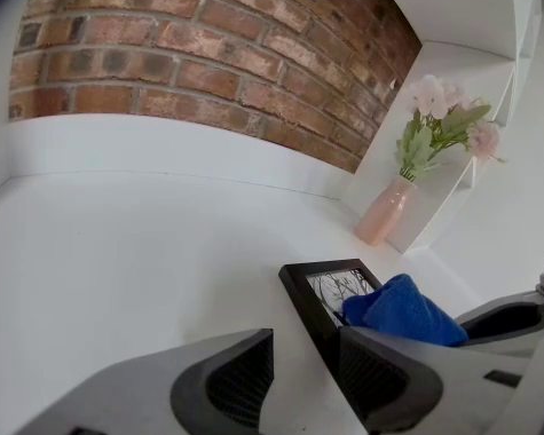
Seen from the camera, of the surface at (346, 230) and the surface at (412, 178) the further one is the surface at (346, 230).
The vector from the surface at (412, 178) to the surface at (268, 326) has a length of 11.4 in.
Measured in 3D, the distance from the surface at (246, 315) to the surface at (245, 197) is 7.4 in.
